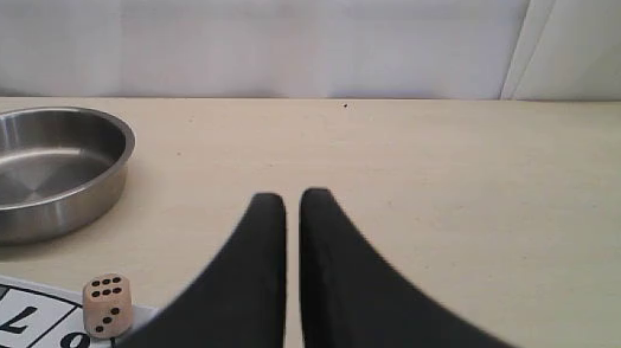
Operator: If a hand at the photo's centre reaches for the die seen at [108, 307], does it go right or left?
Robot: left
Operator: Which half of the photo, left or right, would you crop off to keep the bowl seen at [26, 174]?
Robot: right
